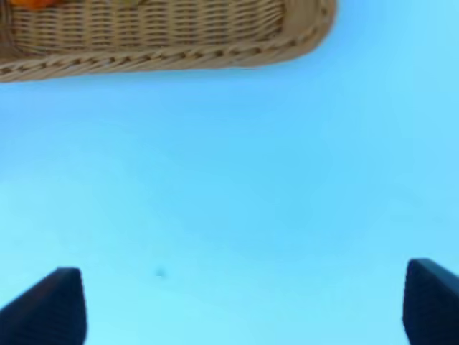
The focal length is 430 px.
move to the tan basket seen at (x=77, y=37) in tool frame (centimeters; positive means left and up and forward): 12.9, 4.1, 27.8
